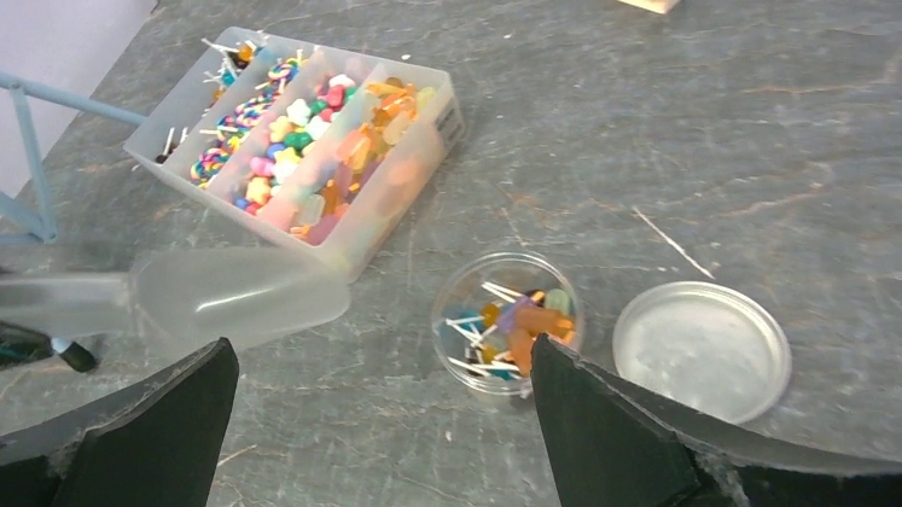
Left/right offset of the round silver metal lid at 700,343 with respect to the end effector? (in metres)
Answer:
0.181 m to the right to line up with the round silver metal lid at 700,343.
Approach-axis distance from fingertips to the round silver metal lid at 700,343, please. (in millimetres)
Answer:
83 mm.
